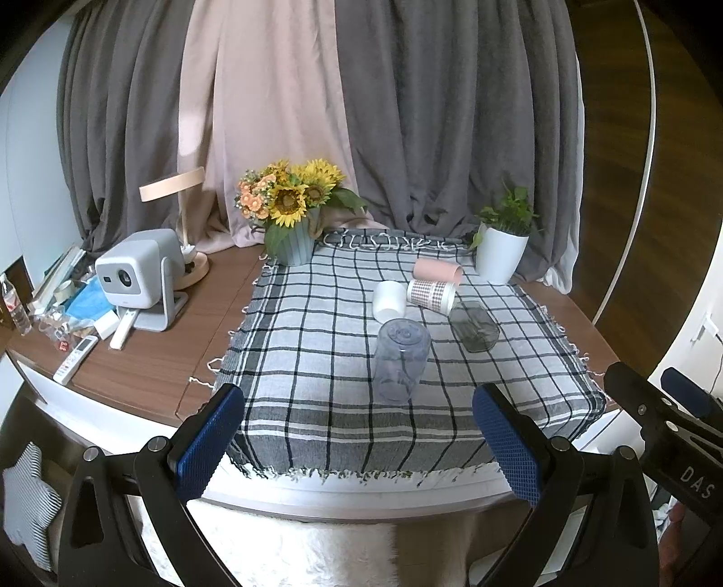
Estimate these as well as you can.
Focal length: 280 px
Input: what is distance of the surface at (430, 239) to the camera
Output: 32.0 inches
Input: Depth reading at the surface at (548, 330)?
Output: 21.0 inches
Input: Estimate the camera's range to the surface at (456, 103).
Output: 21.1 inches
